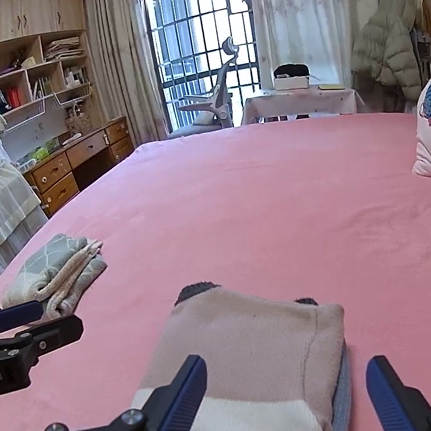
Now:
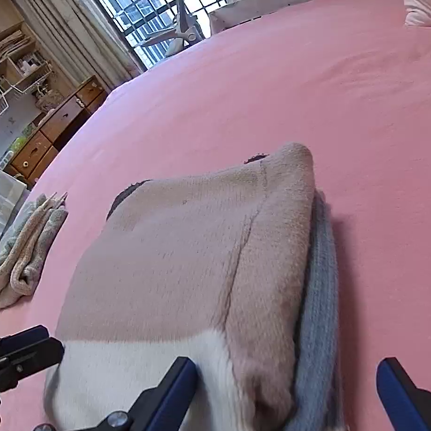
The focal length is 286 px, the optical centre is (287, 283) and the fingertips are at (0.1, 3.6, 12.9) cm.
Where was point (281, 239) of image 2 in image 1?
[328, 361]
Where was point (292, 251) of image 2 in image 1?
[334, 368]
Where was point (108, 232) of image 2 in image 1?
[189, 319]
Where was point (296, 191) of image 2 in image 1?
[337, 336]
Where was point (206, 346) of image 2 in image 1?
[298, 407]
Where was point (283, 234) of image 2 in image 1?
[329, 358]
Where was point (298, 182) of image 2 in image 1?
[338, 330]
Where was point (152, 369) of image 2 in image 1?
[255, 417]
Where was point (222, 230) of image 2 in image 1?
[290, 347]
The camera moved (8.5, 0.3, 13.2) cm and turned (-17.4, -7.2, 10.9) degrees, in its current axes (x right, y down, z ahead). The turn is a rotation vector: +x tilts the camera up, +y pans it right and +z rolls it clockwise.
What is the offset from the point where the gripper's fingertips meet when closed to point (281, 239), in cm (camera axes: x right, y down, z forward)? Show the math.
In image 1: (328, 361)
Lens distortion: small
Corrected for the turn = (328, 361) rotated by (17.4, 7.2, -10.9) degrees = (370, 261)
Parallax in x = 370 − 281 = 89 px
Pixels from centre = 370 − 287 = 83 px
Depth = (focal length × move right − pixels from centre × move ahead) / parallax = (286 × 8.5 − 83 × 13.2) / 89 = (2431 − 1095.6) / 89 = 1335.4 / 89 = 15.0 cm
Right of the camera = (x − centre x) × depth / focal length = (281 − 287) × 15.0 / 286 = -0.3 cm
Down from the camera = (y − centre y) × depth / focal length = (239 − 283) × 15.0 / 286 = -2.3 cm
Offset = (right, down, depth) − fingertips = (-0.3, -2.3, 15.0) − (0.1, 3.6, 12.9) = (-0.4, -5.9, 2.1) cm
If I closed now, would that point be between the fingertips? no
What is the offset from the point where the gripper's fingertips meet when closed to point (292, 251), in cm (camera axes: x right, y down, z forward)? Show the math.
In image 1: (334, 368)
Lens distortion: small
Corrected for the turn = (334, 368) rotated by (17.4, 7.2, -10.9) degrees = (377, 267)
Parallax in x = 377 − 292 = 85 px
Pixels from centre = 377 − 287 = 90 px
Depth = (focal length × move right − pixels from centre × move ahead) / parallax = (286 × 8.5 − 90 × 13.2) / 85 = (2431 − 1188) / 85 = 1243 / 85 = 14.6 cm
Right of the camera = (x − centre x) × depth / focal length = (292 − 287) × 14.6 / 286 = 0.3 cm
Down from the camera = (y − centre y) × depth / focal length = (251 − 283) × 14.6 / 286 = -1.6 cm
Offset = (right, down, depth) − fingertips = (0.3, -1.6, 14.6) − (0.1, 3.6, 12.9) = (0.2, -5.2, 1.7) cm
If I closed now, would that point be between the fingertips? no
